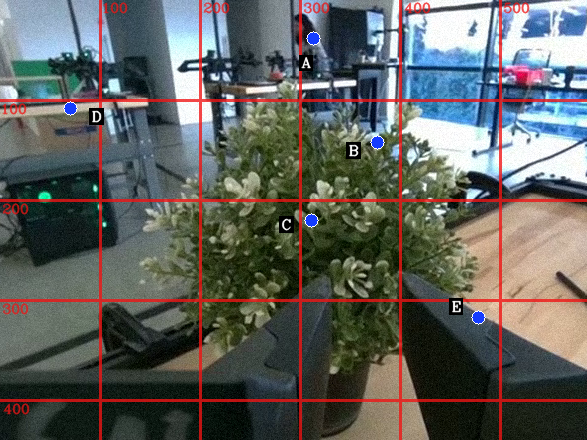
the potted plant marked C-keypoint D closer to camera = The potted plant marked C.
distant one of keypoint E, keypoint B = Keypoint B.
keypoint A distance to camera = 376 cm.
